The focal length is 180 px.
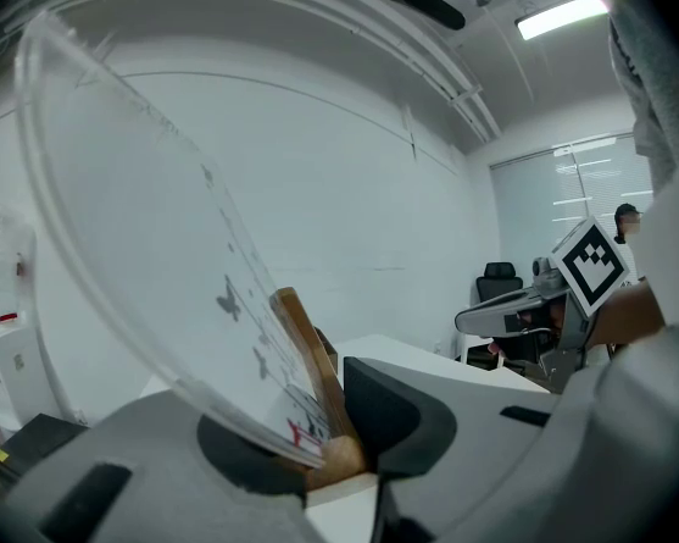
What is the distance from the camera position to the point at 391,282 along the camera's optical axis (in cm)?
119.1

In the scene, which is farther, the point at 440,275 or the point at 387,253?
the point at 440,275

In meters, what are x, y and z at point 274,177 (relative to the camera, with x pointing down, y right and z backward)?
(-0.449, -0.301, -0.784)

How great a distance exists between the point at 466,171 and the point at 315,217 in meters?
2.428

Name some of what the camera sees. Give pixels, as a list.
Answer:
- clear sheet (163, 251)

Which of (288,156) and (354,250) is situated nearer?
(288,156)

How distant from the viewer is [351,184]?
102.5 centimetres

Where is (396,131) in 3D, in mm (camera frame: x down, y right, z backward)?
(-1163, 498, -1296)

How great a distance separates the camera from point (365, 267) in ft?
3.504

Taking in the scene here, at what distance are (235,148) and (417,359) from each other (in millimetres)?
1159

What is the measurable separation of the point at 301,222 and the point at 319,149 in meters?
0.458

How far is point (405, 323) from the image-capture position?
4.174 feet

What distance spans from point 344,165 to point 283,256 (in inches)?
25.96

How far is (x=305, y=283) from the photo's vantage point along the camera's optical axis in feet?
2.851

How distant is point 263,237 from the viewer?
0.761 m

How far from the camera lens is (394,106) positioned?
1.318 m

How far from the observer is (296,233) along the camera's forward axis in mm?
845

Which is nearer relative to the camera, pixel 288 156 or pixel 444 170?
pixel 288 156
